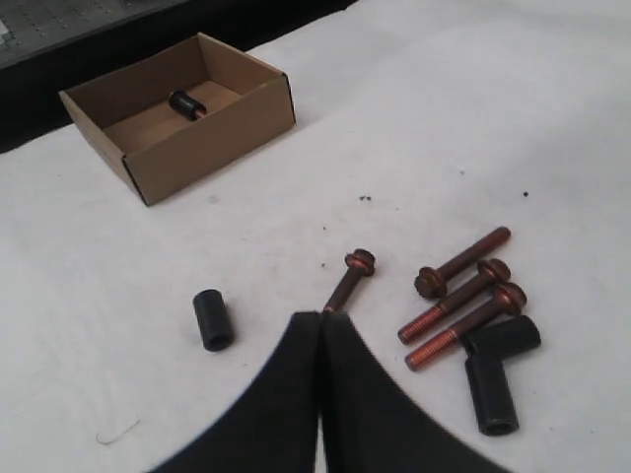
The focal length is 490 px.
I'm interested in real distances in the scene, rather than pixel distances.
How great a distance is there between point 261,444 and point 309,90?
437 mm

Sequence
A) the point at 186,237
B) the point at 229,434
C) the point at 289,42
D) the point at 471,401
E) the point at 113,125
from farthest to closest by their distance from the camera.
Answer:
the point at 289,42
the point at 113,125
the point at 186,237
the point at 471,401
the point at 229,434

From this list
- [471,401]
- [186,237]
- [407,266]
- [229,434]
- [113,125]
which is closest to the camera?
[229,434]

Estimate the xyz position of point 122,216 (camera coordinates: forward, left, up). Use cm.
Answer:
(37.4, 14.8, -0.1)

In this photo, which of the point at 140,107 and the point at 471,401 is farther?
the point at 140,107

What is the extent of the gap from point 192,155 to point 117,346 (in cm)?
15.4

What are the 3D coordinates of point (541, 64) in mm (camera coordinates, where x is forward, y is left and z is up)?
(450, -207, 138)

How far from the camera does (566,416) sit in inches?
8.92

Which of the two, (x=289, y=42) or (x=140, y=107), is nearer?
(x=140, y=107)

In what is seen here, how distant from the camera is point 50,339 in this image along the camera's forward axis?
0.985 feet

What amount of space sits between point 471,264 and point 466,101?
0.619ft

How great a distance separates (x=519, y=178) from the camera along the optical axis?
0.345 metres

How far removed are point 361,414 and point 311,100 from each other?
41.1cm

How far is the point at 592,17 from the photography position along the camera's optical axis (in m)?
0.503

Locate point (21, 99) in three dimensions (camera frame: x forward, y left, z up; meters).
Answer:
(0.493, 0.296, 0.117)

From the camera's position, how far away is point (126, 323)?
301 millimetres

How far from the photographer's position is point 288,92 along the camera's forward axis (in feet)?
1.337

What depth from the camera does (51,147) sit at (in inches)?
18.05

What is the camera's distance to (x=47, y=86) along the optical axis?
1.648 ft

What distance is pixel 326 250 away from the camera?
321 mm

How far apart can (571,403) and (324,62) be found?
390 mm

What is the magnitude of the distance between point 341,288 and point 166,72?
1.020ft

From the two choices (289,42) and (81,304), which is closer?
(81,304)
